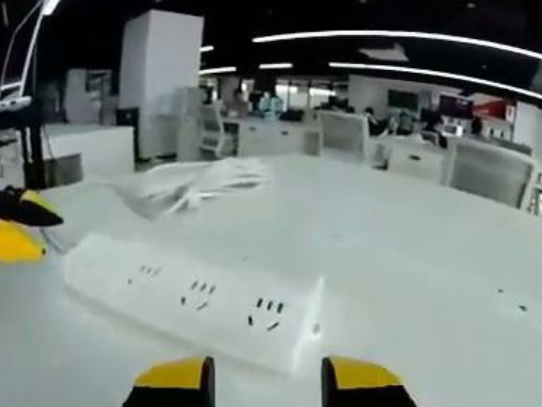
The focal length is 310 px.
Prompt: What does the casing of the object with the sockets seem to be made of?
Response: White plastic

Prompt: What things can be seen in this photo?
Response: A white power strip, a crumpled white bundle, a white table, yellow and black gripper tips, and office chairs and desks are in view.

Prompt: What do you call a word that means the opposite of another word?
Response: An antonym

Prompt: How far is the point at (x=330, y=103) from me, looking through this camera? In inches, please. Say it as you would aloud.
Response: One hundred ninety-five inches.

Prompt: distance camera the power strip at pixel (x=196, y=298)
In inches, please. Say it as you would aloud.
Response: Seven inches.

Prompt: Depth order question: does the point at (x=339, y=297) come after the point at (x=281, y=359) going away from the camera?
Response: Yes.

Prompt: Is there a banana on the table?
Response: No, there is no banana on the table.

